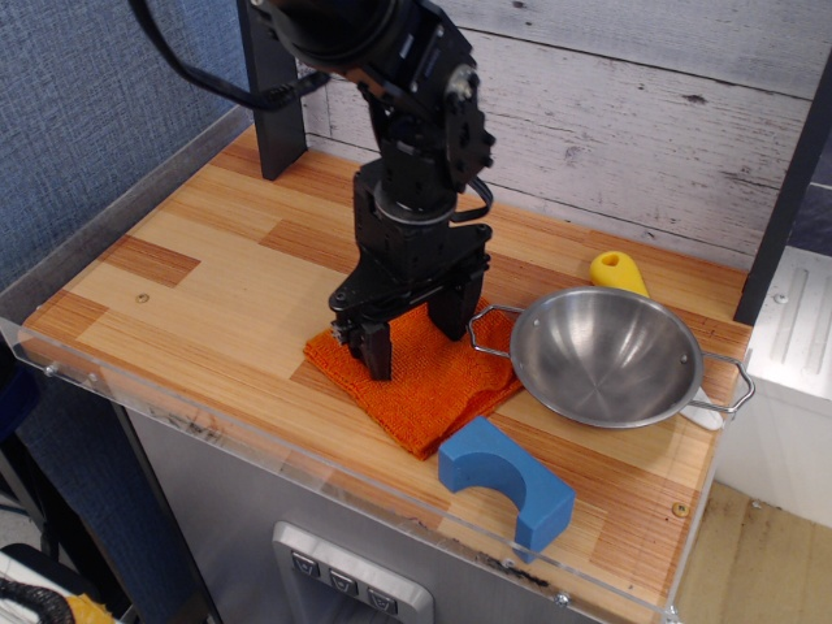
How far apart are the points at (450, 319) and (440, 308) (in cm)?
0.9
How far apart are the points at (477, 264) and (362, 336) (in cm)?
7.8
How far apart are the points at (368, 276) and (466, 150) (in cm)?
8.7
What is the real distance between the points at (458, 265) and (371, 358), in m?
0.070
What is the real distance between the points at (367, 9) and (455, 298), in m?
0.215
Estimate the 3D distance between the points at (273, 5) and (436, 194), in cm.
13.4
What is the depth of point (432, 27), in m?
0.292
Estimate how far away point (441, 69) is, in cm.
30.7
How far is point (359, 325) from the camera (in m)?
0.399
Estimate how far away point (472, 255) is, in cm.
43.0
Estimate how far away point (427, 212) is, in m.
0.365
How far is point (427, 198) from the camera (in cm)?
35.9
